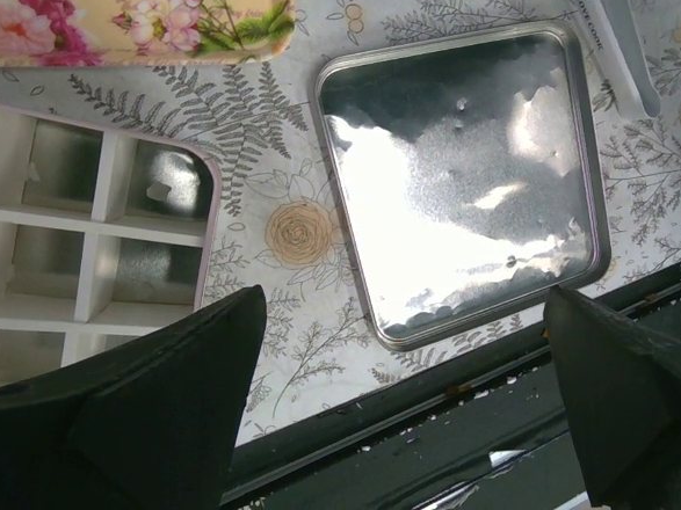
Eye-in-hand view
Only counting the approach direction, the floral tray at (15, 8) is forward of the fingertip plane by 15.4 centimeters.
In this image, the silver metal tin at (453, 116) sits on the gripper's right.
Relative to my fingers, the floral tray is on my left.
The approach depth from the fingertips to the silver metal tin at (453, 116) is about 18.5 centimeters.
